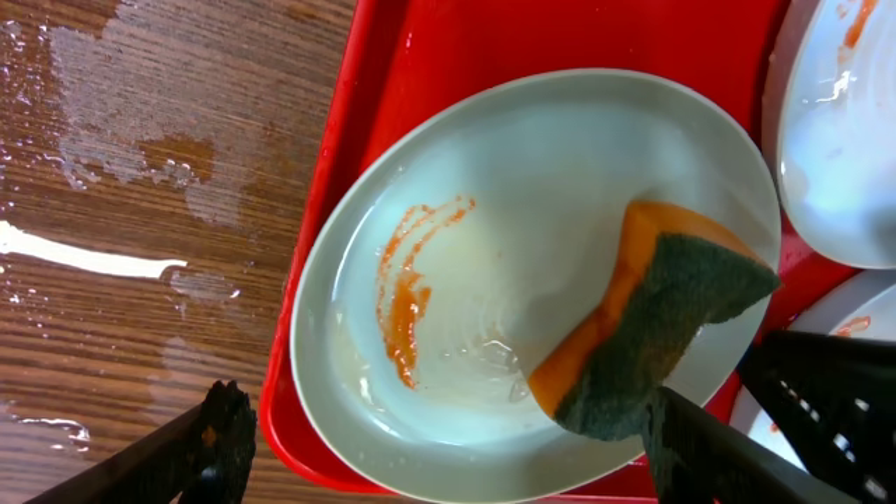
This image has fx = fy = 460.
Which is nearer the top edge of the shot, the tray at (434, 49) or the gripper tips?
The tray at (434, 49).

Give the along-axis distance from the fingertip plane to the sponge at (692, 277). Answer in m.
0.063m.

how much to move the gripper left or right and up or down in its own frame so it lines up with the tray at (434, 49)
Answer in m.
Left by 0.004m; up by 0.067m.

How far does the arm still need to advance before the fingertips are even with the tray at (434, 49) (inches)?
3.1in.

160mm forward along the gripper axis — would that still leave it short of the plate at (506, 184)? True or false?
False.

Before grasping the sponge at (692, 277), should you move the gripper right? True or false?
True.

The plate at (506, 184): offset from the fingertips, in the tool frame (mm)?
Right by 20mm; up by 24mm; forward by 82mm.

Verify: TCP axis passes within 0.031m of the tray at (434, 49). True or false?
False.

